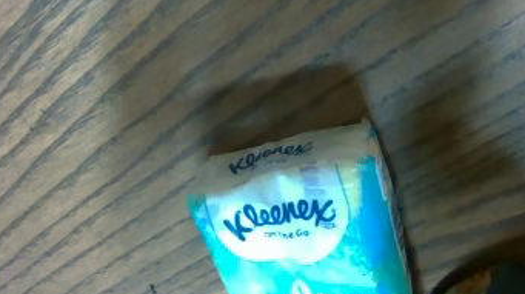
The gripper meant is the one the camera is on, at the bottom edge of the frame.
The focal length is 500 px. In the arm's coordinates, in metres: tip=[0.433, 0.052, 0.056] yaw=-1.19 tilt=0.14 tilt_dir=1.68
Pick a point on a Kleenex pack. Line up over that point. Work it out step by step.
Kleenex pack: at (291, 207)
Spot straight below the gripper: (270, 180)
Offset right in the image ~ 0.006 m
Offset up in the image ~ -0.006 m
Image right, in the arm's axes = (cos(yaw), sin(yaw)) = (cos(-1.19), sin(-1.19)) = (0.372, -0.928)
Image up, in the arm's axes = (-sin(yaw), cos(yaw)) = (0.928, 0.372)
Move = offset right * image right + offset up * image up = 0.006 * (0.372, -0.928) + (-0.006) * (0.928, 0.372) = (-0.003, -0.008) m
New position = tip + move = (0.433, 0.052) + (-0.003, -0.008) = (0.430, 0.044) m
Distance to move = sqrt((-0.003)**2 + (-0.008)**2) = 0.009 m
Lined up before the move (within 0.02 m)? 0.009 < 0.02, so yes
